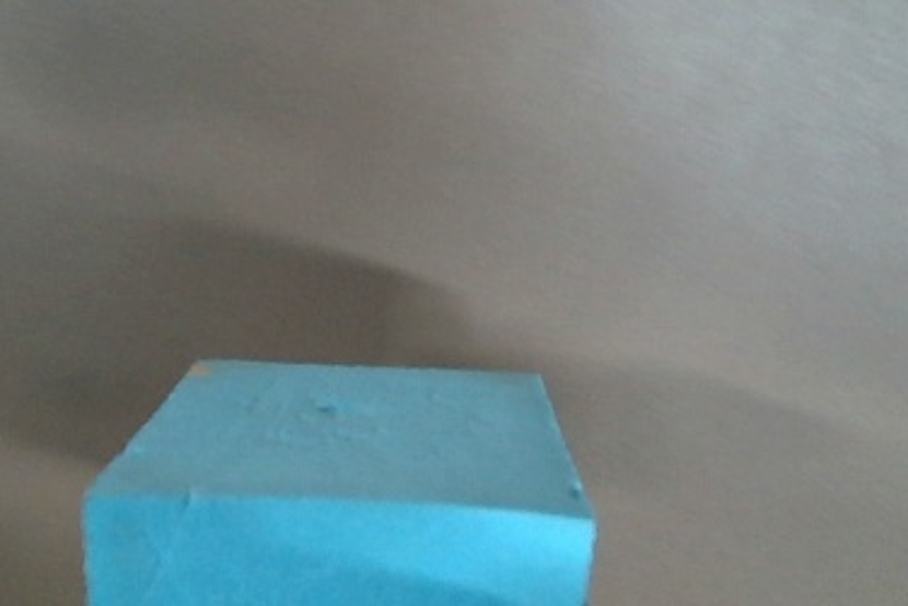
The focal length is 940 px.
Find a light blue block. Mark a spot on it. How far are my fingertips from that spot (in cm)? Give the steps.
Where the fingertips would meet: pixel (350, 583), depth ≈ 16.4 cm
Light blue block: pixel (339, 558), depth ≈ 10.8 cm
Ahead = object depth - fingertip depth = 10.8 - 16.4 = -5.6 cm
Right of the fingertips ≈ 0.2 cm
Down from the fingertips ≈ -2.3 cm
Straight-line distance = √(ahead² + right² + down²) = √((-5.6)² + 0.2² + (-2.3)²) = 6.1 cm
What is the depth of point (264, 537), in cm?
10.7
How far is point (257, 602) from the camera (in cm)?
10.9
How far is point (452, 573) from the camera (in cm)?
10.9
